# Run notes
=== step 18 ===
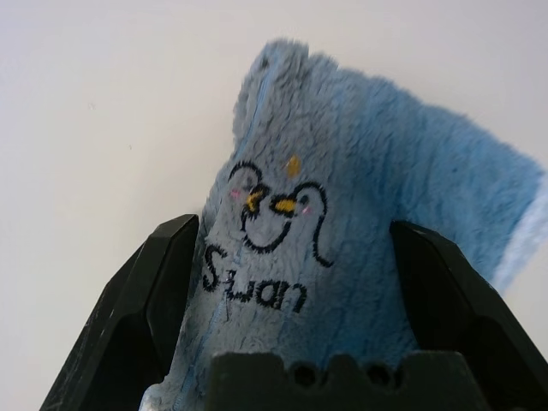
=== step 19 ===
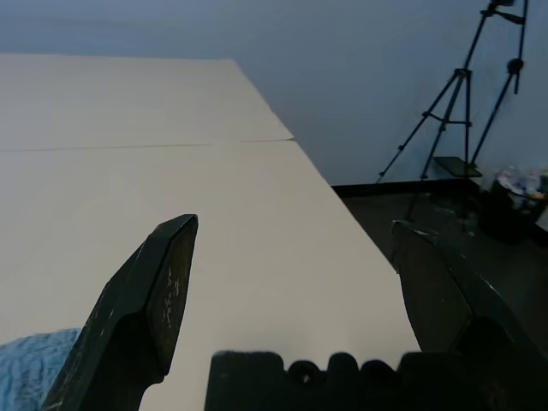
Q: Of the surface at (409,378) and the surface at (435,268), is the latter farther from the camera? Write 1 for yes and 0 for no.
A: 1
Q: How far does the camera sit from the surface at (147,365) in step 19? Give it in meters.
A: 0.085
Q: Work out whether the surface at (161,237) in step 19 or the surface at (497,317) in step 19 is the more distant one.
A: surface at (161,237) in step 19
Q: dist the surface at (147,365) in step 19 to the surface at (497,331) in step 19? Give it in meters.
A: 0.082
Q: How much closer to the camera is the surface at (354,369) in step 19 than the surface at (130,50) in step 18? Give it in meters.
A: 0.074
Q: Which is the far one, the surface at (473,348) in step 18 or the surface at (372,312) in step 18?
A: surface at (372,312) in step 18
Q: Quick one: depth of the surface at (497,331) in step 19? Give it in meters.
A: 0.071
